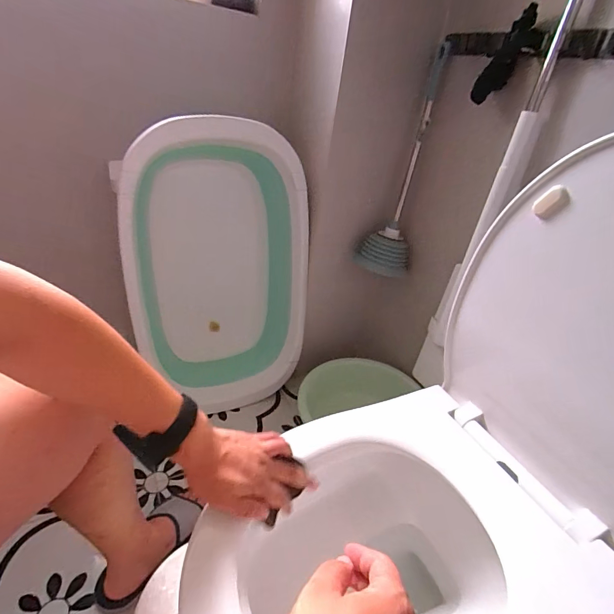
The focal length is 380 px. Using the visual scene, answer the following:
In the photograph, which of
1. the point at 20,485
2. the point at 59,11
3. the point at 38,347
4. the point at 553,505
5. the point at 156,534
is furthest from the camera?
the point at 59,11

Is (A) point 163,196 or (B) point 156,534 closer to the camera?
(B) point 156,534

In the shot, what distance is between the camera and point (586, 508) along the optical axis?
0.473m

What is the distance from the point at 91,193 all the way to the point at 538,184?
1097 millimetres

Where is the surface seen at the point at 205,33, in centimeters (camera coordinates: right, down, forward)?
(-23.4, -63.3, 87.3)

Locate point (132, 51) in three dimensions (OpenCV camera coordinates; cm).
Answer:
(-39.1, -57.3, 84.8)

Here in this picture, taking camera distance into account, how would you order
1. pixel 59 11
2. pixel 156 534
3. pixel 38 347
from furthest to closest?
pixel 59 11
pixel 156 534
pixel 38 347

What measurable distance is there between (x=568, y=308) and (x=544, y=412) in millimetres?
153

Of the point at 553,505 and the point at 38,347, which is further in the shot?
the point at 553,505

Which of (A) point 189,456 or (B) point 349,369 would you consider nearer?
(A) point 189,456

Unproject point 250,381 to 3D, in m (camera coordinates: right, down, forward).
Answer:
(-0.172, 0.228, 1.154)

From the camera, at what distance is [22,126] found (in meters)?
0.927

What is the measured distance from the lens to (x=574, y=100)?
657mm

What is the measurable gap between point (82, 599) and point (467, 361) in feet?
2.670

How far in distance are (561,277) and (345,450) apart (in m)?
0.385

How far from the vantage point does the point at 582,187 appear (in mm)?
429

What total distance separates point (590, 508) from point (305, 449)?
0.366 metres

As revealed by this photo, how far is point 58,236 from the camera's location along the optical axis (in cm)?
113.2

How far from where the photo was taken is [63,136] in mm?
947

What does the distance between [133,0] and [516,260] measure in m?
0.922

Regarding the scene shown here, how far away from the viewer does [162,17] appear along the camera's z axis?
82.4 cm

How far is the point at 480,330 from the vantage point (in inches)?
23.72

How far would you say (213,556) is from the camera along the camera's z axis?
439mm
